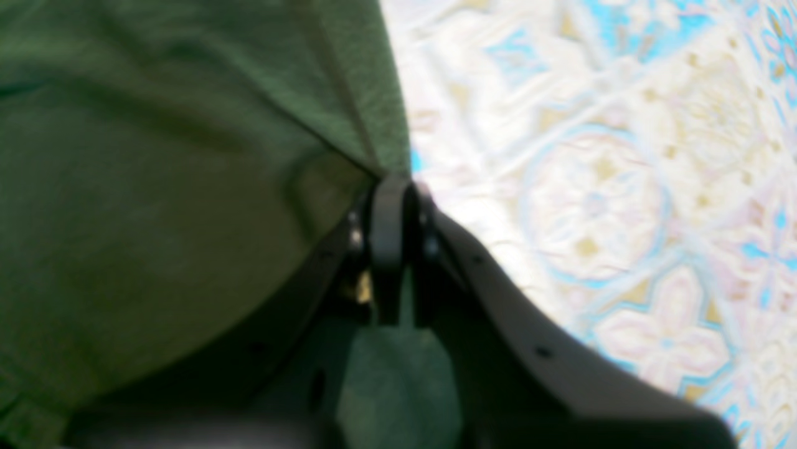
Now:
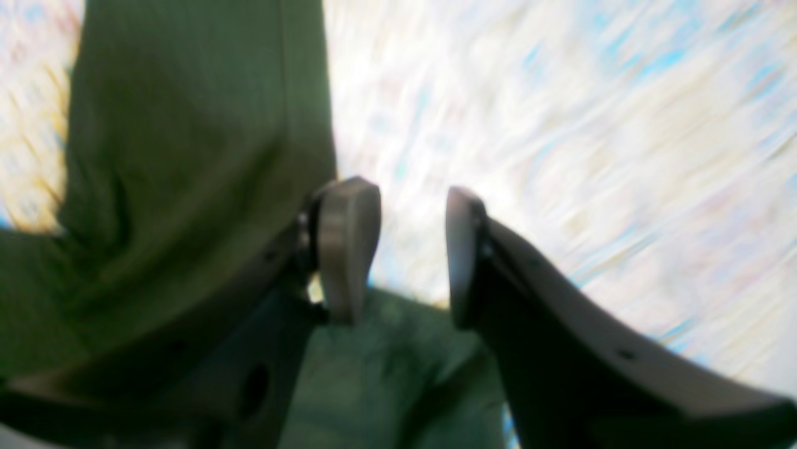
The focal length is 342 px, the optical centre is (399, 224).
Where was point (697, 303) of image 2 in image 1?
[750, 331]
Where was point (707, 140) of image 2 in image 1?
[745, 131]
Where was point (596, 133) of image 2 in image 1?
[606, 130]
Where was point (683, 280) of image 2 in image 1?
[730, 304]
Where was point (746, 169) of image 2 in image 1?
[795, 163]
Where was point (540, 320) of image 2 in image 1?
on the gripper
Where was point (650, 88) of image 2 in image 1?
[668, 73]
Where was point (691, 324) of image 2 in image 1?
[745, 358]
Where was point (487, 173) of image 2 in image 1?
[475, 185]
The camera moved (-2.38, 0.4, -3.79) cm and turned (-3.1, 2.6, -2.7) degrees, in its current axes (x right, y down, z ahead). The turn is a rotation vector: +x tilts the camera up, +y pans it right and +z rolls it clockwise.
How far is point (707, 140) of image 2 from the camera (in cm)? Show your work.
Match in image 1: (745, 131)
Lens distortion: small
Without the rotation = (745, 131) rotated by (3.1, -2.6, 2.7) degrees = (724, 131)
Disparity in x = 724 − 707 = 17 px
Pixels from centre = 724 − 399 = 325 px
Depth = (focal length × move right − pixels from centre × move ahead) / disparity = (342 × (-2.38) − 325 × (-3.79)) / 17 = (-813.96 − (-1231.75)) / 17 = 417.79 / 17 = 24.6 cm
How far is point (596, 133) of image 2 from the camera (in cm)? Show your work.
Match in image 1: (606, 130)
Lens distortion: small
Without the rotation = (606, 130) rotated by (3.1, -2.6, 2.7) degrees = (593, 122)
Disparity in y = 122 − 133 = -11 px
Pixels from centre = 122 − 224 = -102 px
Depth = (focal length × move down − pixels from centre × move ahead) / disparity = (342 × 0.4 − (-102) × (-3.79)) / (-11) = (136.8 − 386.58) / (-11) = -249.78 / (-11) = 22.7 cm
